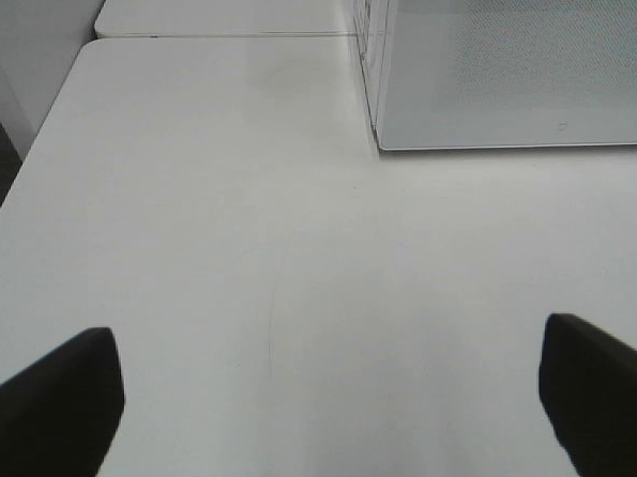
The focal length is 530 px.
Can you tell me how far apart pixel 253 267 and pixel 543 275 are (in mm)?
252

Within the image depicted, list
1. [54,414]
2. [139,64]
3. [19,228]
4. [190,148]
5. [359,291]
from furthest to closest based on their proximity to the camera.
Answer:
[139,64]
[190,148]
[19,228]
[359,291]
[54,414]

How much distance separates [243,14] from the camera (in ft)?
2.49

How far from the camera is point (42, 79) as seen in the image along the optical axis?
0.60m

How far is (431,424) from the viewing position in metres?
0.38

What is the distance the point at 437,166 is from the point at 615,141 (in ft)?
0.62

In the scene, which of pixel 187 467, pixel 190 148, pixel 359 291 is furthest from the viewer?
pixel 190 148

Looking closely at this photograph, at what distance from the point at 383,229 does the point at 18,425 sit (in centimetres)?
42.5

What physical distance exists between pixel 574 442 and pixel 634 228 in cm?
45.8

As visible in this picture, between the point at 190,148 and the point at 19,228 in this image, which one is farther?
the point at 190,148

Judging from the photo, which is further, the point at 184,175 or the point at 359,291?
the point at 184,175

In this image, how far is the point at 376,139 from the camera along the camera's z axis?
57.8 centimetres

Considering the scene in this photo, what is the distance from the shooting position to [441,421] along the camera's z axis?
0.38 meters

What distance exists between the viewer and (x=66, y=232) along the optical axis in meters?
0.49

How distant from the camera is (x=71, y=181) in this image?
1.761ft

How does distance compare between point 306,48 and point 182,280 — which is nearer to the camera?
point 182,280

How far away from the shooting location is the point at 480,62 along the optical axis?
47.3cm

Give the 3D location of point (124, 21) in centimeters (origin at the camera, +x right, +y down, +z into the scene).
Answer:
(-27.4, -30.7, 74.5)

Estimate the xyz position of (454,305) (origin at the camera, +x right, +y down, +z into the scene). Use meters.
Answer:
(0.113, 0.055, 0.440)

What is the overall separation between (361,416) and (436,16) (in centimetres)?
32.4

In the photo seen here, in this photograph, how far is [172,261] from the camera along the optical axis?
470mm

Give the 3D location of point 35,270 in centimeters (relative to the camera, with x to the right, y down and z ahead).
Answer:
(-24.4, 2.7, 46.6)

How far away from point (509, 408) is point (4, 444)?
36.6cm
